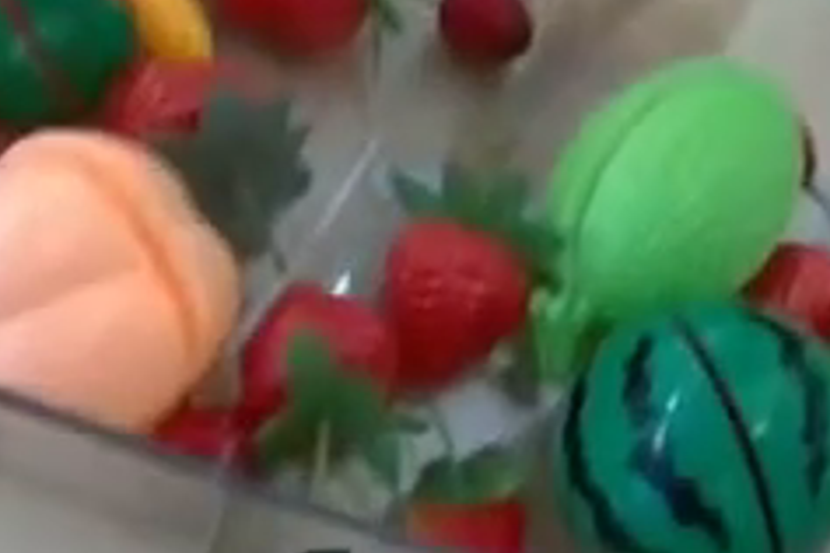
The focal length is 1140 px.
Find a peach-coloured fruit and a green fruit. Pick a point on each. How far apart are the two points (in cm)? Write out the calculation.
Peach-coloured fruit: pixel (75, 278), depth ≈ 19.2 cm
Green fruit: pixel (670, 187), depth ≈ 23.8 cm
Offset across the image ≈ 10.9 cm
Depth offset = 23.8 - 19.2 = 4.6 cm
Straight-line distance = sqrt(offset across the image^2 + depth offset^2) = sqrt(10.9^2 + 4.6^2) = 11.8 cm
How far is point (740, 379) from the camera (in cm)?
20.7
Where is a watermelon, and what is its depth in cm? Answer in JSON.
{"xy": [709, 446], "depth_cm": 20.3}
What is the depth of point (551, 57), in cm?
29.4
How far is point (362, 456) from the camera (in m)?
0.226
